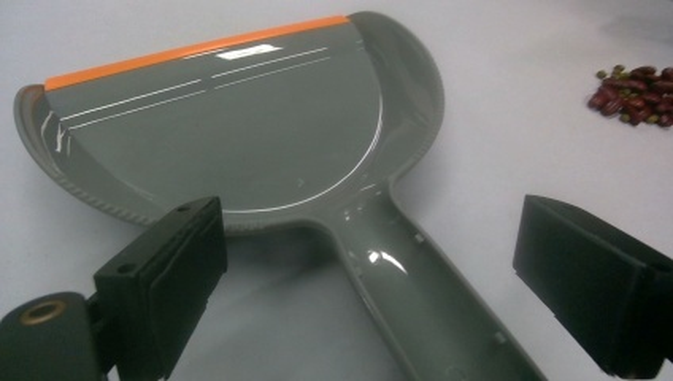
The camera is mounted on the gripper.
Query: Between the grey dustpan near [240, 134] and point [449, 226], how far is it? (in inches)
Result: Looks like 4.2in.
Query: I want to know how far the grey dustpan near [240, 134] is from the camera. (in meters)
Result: It's roughly 0.167m from the lens.
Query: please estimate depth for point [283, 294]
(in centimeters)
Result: I'd estimate 12.8cm.
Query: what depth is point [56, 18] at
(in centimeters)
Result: About 20.9cm.
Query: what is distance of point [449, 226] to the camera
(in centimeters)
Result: About 15.1cm.
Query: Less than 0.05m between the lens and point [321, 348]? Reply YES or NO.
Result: NO.
